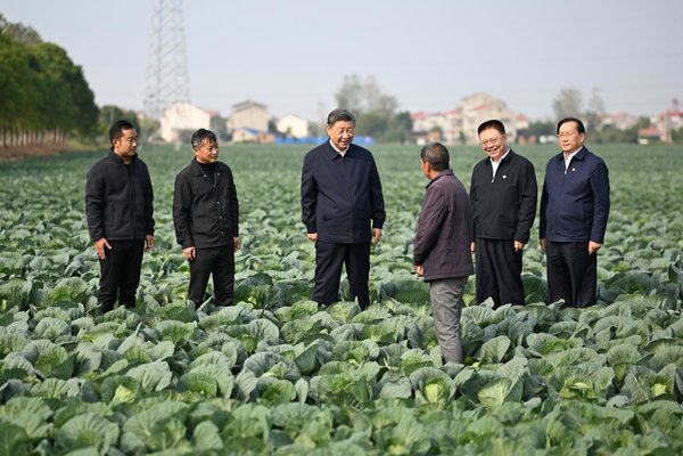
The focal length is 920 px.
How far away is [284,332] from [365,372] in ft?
4.10

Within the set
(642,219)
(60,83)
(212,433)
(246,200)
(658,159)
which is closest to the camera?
(212,433)

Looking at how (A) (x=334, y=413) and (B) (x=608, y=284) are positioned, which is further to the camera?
(B) (x=608, y=284)

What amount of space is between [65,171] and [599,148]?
49.9 meters

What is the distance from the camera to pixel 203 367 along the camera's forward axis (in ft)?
16.2

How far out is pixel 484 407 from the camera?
466cm

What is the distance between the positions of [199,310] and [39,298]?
138 cm

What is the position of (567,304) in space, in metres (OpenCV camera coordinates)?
(1.75, 0.60, 7.15)

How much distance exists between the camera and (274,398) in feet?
15.6

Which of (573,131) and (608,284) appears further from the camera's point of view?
(608,284)

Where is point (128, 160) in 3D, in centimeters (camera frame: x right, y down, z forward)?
(-154, -49, 668)

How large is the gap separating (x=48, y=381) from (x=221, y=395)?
89 cm

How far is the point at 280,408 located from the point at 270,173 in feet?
98.1

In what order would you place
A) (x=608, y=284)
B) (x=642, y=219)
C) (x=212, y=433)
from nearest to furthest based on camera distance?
(x=212, y=433) → (x=608, y=284) → (x=642, y=219)

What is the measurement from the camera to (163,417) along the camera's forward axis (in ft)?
13.7

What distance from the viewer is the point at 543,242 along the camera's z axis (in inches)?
281

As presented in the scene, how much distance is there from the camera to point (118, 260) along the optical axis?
6688 millimetres

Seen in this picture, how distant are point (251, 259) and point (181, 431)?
545 centimetres

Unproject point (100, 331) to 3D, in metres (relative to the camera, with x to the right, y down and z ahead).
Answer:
(-1.53, 0.65, 5.87)

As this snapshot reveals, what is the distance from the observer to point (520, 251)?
6938mm

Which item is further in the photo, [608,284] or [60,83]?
[60,83]

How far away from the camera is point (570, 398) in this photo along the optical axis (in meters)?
4.93

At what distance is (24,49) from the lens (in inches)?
2427
